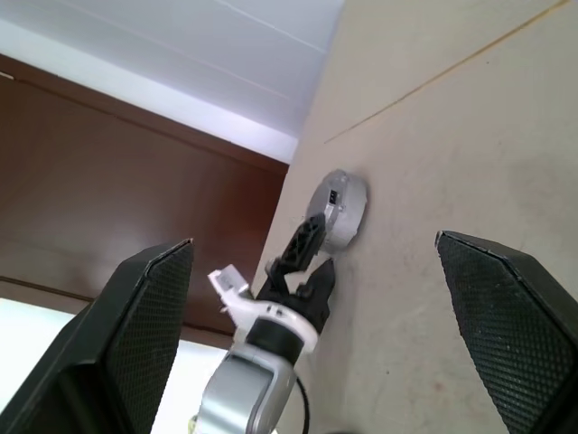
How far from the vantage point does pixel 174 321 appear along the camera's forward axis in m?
0.08

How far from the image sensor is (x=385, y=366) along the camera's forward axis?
23.6cm

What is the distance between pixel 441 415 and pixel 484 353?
4.91 inches

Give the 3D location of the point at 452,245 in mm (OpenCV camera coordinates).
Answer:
(45, 8, 94)

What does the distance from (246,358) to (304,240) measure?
4.53 inches

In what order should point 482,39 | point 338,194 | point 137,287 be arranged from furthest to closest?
1. point 338,194
2. point 482,39
3. point 137,287

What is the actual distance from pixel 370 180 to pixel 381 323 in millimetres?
140

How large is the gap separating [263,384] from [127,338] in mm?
213

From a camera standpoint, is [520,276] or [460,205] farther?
[460,205]

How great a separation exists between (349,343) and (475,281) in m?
0.23

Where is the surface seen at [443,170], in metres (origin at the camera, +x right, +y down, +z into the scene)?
(0.105, -0.030, 0.236)

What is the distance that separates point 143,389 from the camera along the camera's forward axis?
0.220ft

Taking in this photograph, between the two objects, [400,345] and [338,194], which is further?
[338,194]

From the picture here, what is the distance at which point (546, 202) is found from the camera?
157 mm

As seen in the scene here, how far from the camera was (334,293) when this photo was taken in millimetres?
351

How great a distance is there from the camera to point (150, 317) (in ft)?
0.23

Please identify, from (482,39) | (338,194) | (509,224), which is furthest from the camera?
(338,194)

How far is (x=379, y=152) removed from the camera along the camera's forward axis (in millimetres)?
341

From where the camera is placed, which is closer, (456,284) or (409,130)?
(456,284)

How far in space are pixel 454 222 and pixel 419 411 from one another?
0.11m

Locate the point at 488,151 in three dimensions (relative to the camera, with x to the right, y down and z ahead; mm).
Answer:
(116, -36, 202)

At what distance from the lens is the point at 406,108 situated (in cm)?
31.3

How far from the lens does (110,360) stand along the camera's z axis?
0.06 m
